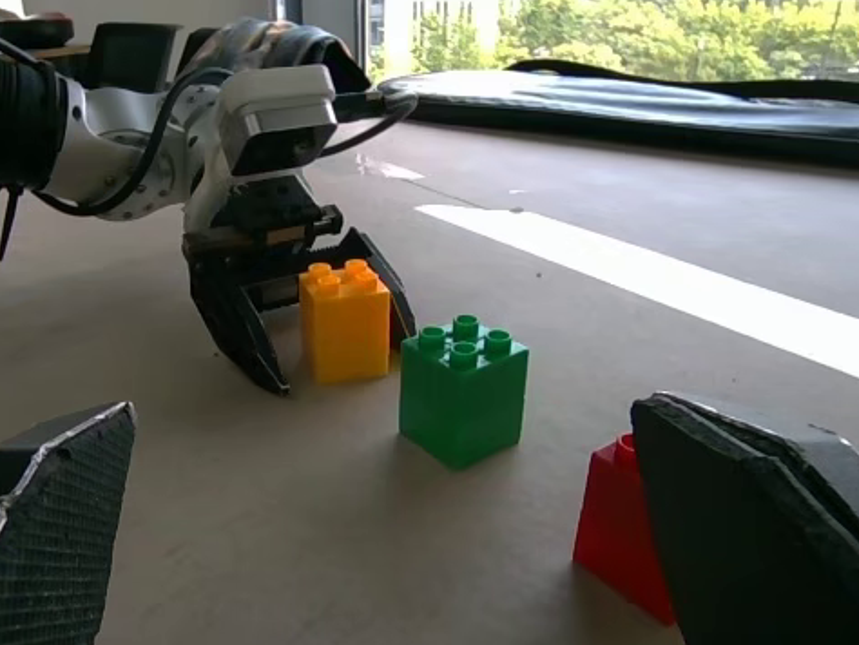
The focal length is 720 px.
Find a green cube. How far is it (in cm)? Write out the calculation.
Pixel: (466, 370)
Edge pixels: (459, 468), (467, 316)
Size in pixels = sqrt((467 - 459)**2 + (468 - 316)**2) = 152 px
True size ~ 5.1 cm
Distance = focal length * true size / size in pixels = 720 * 5.1 / 152 = 24.2 cm
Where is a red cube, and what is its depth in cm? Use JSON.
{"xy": [615, 540], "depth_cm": 18.8}
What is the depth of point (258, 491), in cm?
23.6
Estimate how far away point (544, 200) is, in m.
0.505
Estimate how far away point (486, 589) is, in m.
0.197
